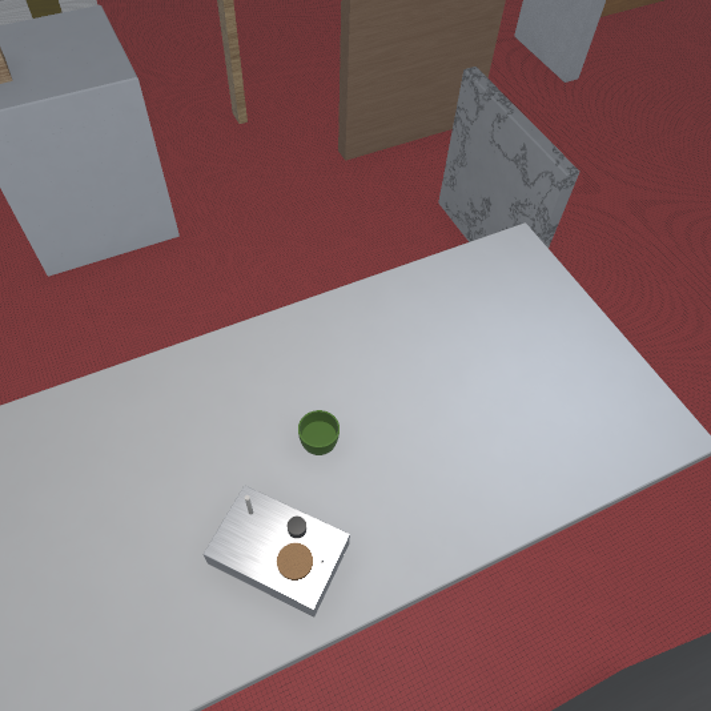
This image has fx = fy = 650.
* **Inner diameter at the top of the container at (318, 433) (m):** 0.059m
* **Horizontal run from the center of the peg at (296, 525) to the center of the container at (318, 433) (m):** 0.164m
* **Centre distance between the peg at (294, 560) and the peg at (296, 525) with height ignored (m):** 0.045m
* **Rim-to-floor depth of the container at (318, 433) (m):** 0.027m
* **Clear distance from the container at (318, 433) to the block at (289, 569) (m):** 0.100m
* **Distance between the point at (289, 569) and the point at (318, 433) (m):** 0.231m
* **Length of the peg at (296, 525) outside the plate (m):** 0.017m
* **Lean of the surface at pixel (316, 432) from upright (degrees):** 90 deg
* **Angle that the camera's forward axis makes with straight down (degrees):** 35 deg
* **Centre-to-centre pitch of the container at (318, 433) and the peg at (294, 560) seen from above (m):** 0.209m
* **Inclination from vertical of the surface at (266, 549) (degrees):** 90 deg
